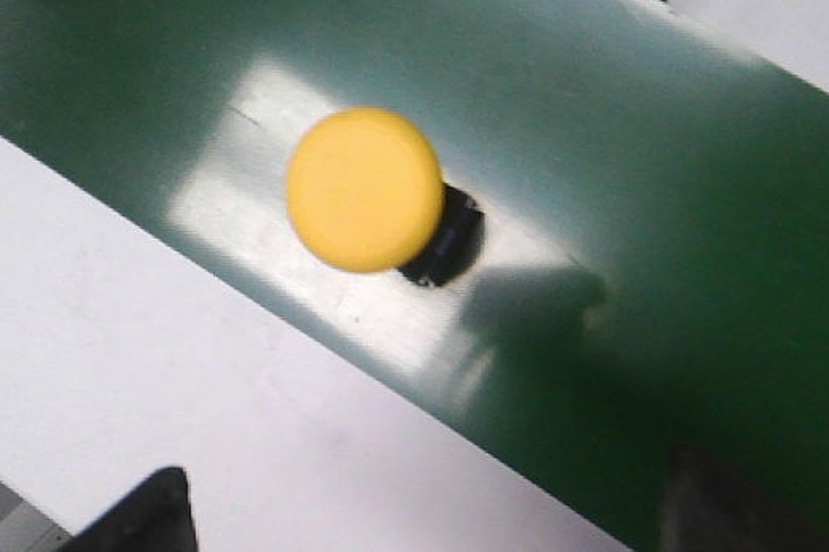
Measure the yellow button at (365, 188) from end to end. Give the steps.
Physical span ≈ 2.9 cm
Edge pixels: (365, 108), (365, 271)
Apparent span = 271 - 108 = 163 px
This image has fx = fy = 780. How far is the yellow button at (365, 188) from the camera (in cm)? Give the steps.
Depth = focal length * physical span / apparent span = 780 * 2.9 / 163 = 13.9 cm
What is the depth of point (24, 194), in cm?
32.2
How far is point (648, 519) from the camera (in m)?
0.23
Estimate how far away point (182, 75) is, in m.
0.24
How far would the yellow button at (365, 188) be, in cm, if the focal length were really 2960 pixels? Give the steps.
Depth = focal length * physical span / apparent span = 2960 * 2.9 / 163 = 52.7 cm
